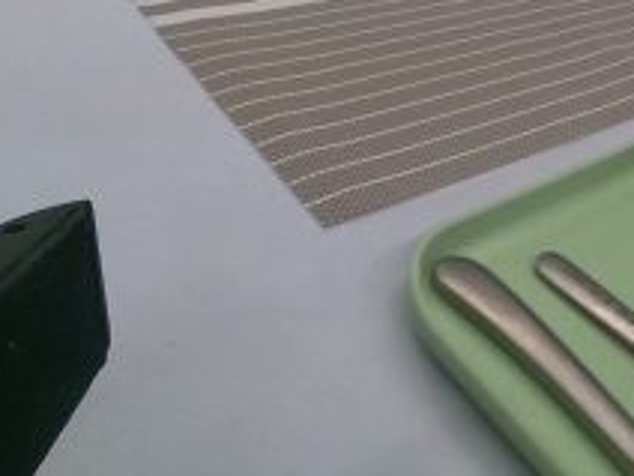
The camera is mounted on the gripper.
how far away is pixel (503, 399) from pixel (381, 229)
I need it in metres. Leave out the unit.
0.079
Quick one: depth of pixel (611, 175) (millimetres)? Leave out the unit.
249
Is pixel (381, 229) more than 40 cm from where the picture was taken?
Nope
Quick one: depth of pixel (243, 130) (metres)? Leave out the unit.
0.259
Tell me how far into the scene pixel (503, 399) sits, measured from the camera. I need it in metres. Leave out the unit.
0.164
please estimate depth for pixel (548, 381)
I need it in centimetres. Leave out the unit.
17.5
